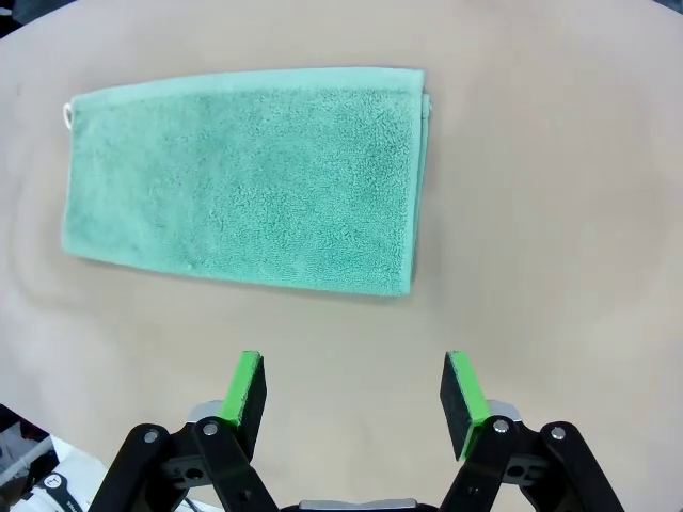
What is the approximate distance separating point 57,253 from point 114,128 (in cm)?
16.3

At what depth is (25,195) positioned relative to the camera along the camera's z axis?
35.6 centimetres

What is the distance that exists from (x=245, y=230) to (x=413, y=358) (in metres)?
0.173

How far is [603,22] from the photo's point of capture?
23.1 cm

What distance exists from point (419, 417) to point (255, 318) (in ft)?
0.550

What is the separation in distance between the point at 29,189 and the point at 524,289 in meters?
0.541

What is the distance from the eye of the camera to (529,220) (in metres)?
0.275

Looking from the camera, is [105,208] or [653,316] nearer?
[653,316]

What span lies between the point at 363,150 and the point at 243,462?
0.245 meters

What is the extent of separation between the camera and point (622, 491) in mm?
298

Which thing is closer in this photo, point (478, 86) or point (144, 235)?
point (478, 86)

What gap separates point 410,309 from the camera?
303mm

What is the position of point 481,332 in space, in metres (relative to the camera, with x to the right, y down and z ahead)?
(0.112, 0.054, 0.296)

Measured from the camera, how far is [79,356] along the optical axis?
0.377 meters

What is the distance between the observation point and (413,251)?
294mm

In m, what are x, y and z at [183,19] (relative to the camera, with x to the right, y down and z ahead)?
(-0.150, -0.231, 0.290)

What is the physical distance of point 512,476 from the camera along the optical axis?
9.0cm

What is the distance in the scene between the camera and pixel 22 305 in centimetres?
38.7

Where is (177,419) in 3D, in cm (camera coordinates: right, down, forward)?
(-17.5, 16.4, 36.4)

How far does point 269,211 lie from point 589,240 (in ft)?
0.859

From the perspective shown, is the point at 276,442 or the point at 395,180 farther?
the point at 276,442
